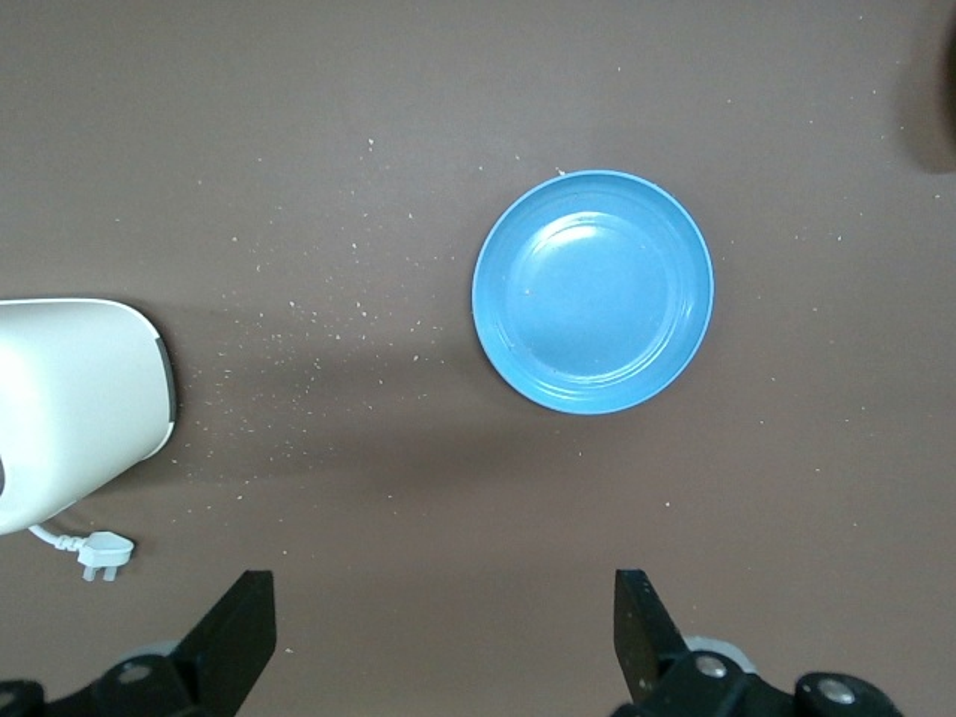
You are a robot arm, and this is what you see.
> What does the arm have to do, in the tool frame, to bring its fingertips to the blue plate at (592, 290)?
101 millimeters right, 96 millimeters up and 333 millimeters forward
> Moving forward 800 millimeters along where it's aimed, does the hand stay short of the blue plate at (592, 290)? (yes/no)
no
